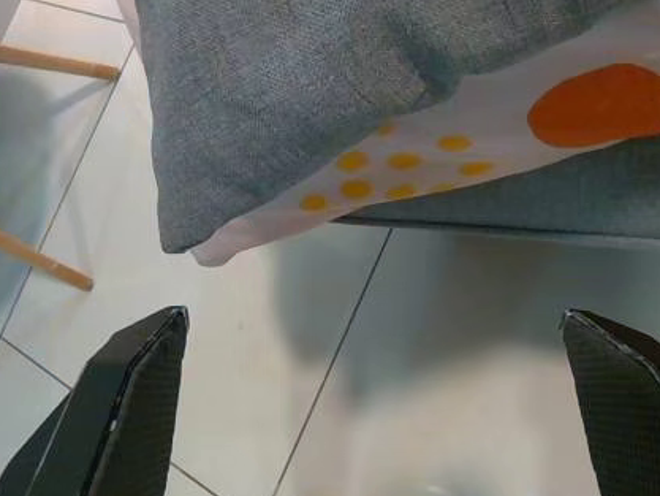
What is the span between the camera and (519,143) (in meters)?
0.30

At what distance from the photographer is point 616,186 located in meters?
0.32

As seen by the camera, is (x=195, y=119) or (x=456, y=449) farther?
(x=456, y=449)

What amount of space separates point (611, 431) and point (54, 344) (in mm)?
1070

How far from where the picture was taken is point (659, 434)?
0.08 m

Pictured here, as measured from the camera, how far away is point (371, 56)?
173mm

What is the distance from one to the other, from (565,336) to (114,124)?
1082 millimetres

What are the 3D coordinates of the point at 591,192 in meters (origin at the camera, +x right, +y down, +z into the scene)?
(0.133, -0.029, 0.328)

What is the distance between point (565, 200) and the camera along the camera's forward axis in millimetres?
337

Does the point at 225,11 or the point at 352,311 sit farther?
the point at 352,311

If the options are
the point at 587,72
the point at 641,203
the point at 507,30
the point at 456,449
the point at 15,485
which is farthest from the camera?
the point at 456,449

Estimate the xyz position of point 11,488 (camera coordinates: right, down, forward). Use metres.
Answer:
(-0.036, 0.027, 0.070)

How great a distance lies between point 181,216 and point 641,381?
17.3cm

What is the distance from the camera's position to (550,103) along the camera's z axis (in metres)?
0.28

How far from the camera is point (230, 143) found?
19.8 centimetres

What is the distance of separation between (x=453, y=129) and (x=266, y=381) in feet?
2.04

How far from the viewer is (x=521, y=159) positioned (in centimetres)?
30.9

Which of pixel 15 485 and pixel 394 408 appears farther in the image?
pixel 394 408

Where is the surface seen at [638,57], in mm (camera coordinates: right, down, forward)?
(122, -75, 252)

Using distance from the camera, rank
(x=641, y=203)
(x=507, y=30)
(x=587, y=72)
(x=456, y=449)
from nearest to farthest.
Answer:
1. (x=507, y=30)
2. (x=587, y=72)
3. (x=641, y=203)
4. (x=456, y=449)

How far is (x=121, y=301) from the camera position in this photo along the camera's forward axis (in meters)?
0.99

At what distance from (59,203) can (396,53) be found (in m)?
1.06
